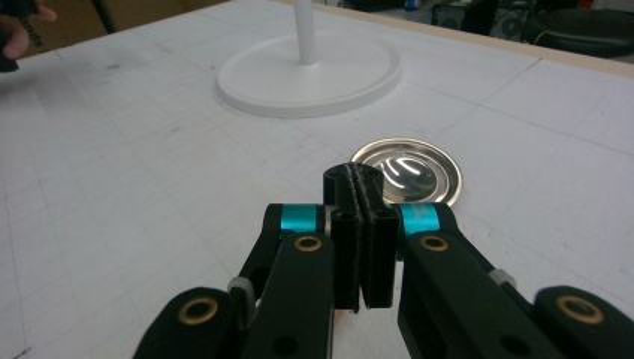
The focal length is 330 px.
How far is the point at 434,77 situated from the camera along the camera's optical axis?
0.336 m

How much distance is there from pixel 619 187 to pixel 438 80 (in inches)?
7.10

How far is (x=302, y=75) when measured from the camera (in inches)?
13.49

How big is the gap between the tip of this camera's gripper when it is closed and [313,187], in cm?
11.5

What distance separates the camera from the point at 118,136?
307 millimetres

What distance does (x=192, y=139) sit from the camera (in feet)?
0.951

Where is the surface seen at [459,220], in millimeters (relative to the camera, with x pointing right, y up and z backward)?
(85, -25, -193)

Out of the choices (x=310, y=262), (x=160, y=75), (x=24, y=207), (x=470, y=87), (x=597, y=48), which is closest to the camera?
(x=310, y=262)

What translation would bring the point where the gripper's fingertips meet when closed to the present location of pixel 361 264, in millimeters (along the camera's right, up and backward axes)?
(2, -13, 37)

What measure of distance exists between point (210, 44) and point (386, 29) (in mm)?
265

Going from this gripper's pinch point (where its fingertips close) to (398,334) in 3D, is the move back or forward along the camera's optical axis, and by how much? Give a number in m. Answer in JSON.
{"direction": "forward", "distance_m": 0.034}

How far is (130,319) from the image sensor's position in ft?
0.545

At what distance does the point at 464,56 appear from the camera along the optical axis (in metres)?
0.369

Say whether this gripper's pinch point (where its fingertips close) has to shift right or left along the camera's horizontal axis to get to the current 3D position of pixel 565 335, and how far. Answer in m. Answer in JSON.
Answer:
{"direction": "right", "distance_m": 0.029}

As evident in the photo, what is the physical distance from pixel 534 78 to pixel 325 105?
0.208m

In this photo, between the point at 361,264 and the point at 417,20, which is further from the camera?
the point at 417,20

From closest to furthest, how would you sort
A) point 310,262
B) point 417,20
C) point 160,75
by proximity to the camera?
point 310,262 → point 160,75 → point 417,20

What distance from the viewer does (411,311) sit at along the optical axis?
0.068 metres

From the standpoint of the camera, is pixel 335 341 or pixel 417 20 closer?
pixel 335 341

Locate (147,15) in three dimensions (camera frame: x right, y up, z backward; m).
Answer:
(-0.913, 0.880, -1.738)

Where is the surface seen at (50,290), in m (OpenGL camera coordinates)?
(-0.152, -0.064, -0.184)

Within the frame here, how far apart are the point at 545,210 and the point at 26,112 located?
50.9 cm

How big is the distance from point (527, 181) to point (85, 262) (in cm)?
28.3

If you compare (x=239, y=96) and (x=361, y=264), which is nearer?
(x=361, y=264)

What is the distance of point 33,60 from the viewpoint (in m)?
0.514

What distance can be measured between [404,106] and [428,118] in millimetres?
29

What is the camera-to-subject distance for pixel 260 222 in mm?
208
